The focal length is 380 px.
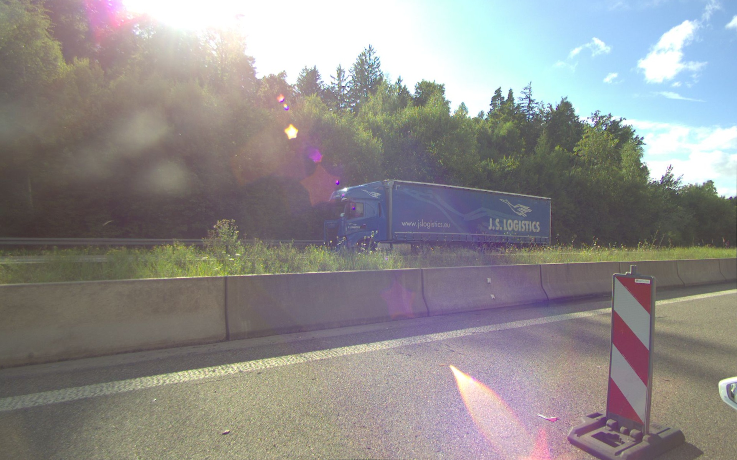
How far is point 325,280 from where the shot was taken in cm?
614

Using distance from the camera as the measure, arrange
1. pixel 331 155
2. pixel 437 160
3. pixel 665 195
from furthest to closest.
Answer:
1. pixel 665 195
2. pixel 437 160
3. pixel 331 155

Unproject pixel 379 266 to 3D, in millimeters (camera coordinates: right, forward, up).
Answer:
(139, 6882, -587)

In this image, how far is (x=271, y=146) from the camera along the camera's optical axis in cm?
2741

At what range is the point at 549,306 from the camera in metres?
7.73

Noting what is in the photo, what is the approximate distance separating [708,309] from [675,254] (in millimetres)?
6858

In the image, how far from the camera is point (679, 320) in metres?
6.66

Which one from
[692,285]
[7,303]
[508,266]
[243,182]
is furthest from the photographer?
[243,182]

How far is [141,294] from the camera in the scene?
4.79m

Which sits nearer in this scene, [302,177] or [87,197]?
[87,197]

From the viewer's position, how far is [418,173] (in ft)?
106

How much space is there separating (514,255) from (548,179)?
40176 millimetres

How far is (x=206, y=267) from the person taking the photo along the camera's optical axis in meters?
5.47

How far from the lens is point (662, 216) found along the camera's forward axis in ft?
206

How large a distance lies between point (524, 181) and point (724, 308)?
37.6m

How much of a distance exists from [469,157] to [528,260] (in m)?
29.2

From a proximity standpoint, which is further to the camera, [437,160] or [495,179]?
[495,179]

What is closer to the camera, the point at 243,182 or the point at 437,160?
the point at 243,182

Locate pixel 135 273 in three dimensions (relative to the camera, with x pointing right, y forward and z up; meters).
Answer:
(-3.23, 5.18, -0.54)

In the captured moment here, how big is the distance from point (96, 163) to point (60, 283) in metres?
21.0

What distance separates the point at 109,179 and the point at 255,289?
2187cm

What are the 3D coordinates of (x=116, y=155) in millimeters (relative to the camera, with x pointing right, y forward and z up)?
(-14891, 22085, 4341)

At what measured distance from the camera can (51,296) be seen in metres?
4.37
